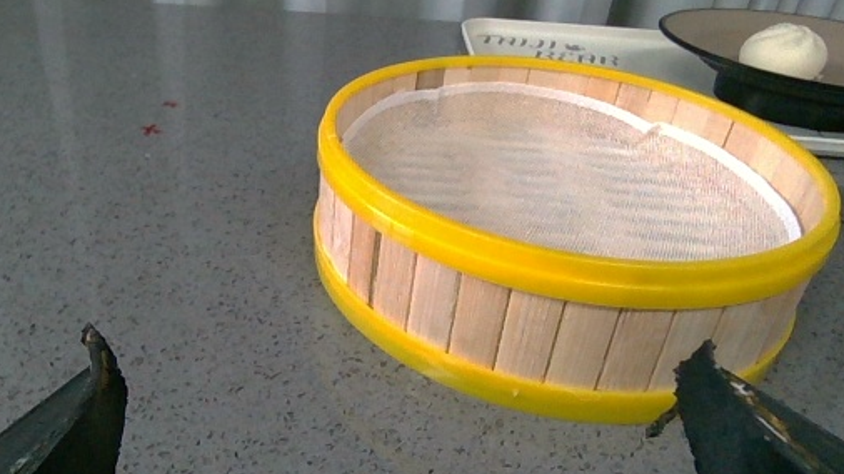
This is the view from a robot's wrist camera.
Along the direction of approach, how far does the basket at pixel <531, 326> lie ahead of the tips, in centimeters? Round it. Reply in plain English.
The approach-axis offset between the TCP and the basket at pixel <531, 326> is 10 centimeters.

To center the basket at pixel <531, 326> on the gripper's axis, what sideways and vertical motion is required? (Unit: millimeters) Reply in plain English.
The sideways and vertical offset from the gripper's axis to the basket at pixel <531, 326> is 57 millimeters right and 67 millimeters down.

